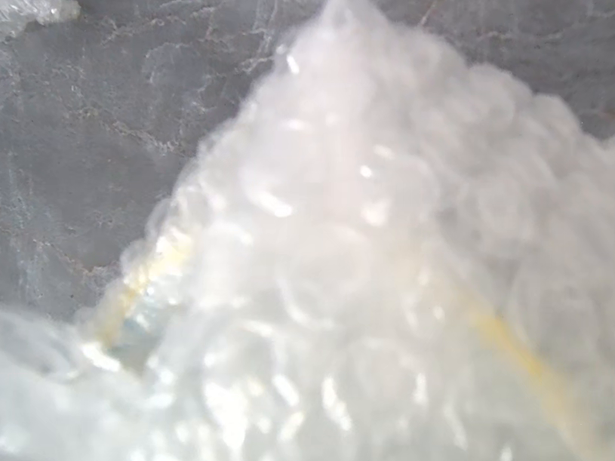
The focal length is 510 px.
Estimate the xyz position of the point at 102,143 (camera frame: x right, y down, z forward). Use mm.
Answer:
(-79, -32, 232)

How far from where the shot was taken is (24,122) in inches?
10.93

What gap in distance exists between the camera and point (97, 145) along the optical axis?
0.234m

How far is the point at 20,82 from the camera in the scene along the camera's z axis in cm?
27.8

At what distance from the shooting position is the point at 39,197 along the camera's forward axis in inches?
10.70

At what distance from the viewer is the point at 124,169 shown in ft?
0.726

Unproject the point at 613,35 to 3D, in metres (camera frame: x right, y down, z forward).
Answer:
(0.063, -0.038, 0.094)

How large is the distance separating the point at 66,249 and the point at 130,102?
7.9cm

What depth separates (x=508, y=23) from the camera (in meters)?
0.110

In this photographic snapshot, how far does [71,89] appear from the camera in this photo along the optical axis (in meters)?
0.246

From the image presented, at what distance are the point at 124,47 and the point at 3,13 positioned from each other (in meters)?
0.055

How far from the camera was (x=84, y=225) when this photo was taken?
0.245 meters

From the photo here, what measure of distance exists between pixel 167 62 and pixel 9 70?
12.5 centimetres

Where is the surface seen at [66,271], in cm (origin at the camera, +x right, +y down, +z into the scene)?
(-10.2, 1.7, 25.8)

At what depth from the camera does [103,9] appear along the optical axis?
0.737 feet
